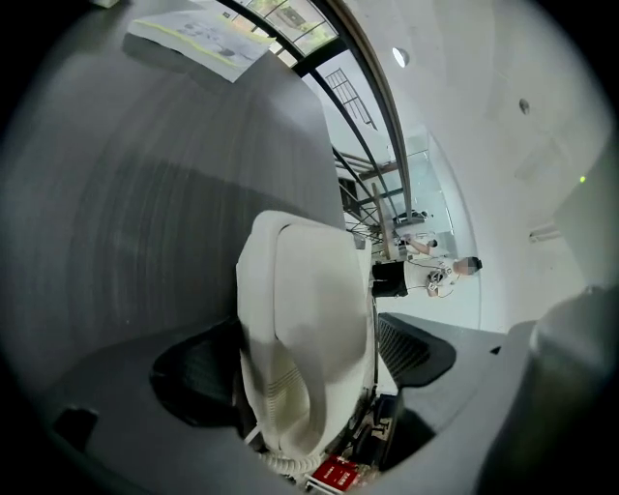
Q: I want to know how far pixel 397,177 is from the camera. In m, please. Just the number.
A: 4.23
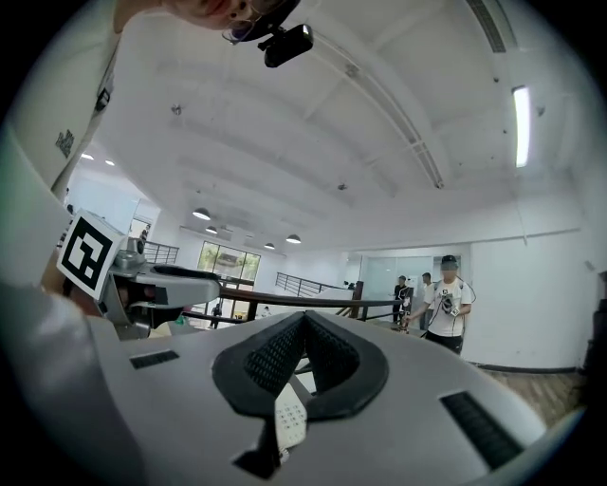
Q: I want to know how far pixel 344,150 is from the camera. In m, please. Just the number.
A: 2.49
